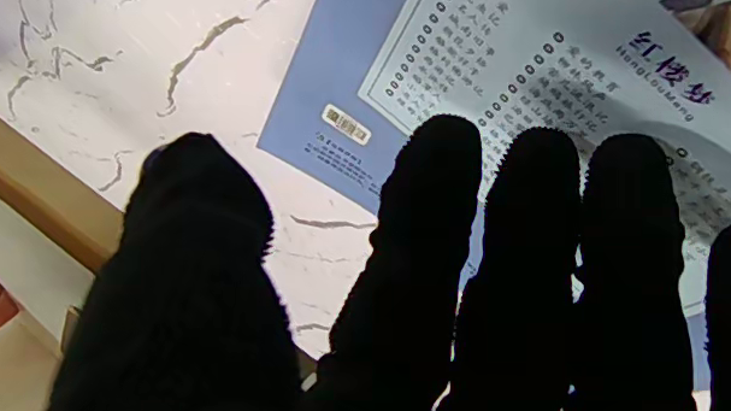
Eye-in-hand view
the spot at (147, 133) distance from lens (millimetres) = 372
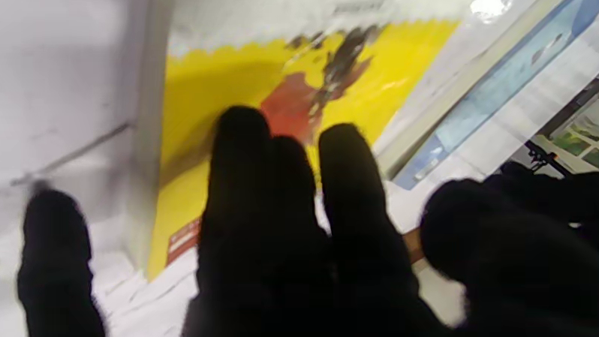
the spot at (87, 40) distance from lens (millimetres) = 91
